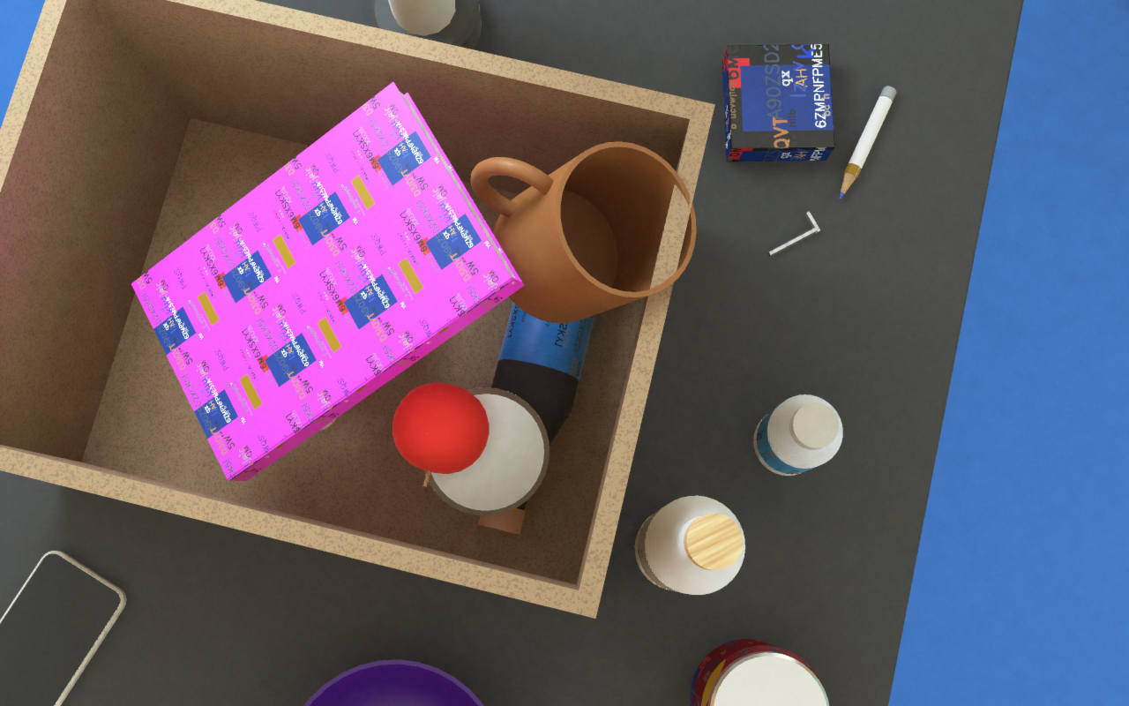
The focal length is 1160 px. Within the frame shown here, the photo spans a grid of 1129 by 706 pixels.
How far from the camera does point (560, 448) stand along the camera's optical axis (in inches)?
33.72

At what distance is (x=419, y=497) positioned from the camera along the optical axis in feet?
2.791

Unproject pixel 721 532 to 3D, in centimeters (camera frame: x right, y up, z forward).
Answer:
(8.4, -9.6, 62.0)

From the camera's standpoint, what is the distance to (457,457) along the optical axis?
712 millimetres

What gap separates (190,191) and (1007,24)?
0.654 m

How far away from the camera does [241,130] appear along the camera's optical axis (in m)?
0.903

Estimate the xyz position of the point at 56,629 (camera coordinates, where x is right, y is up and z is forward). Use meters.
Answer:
(-0.363, -0.197, 0.829)

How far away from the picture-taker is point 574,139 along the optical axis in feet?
2.464

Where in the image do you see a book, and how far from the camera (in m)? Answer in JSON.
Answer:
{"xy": [324, 284], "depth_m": 0.680}

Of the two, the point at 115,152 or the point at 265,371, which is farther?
the point at 115,152

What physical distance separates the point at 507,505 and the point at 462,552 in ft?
0.310

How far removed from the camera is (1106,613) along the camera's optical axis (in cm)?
166.1

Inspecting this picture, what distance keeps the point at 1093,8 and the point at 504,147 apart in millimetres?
1411

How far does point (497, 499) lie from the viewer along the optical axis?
30.20 inches

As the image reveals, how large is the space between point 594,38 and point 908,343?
0.341m

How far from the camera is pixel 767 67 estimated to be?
2.889 feet

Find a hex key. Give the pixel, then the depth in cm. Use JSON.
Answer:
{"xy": [799, 237], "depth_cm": 88.4}

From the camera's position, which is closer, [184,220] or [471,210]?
[471,210]

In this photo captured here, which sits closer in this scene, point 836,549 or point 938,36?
point 836,549
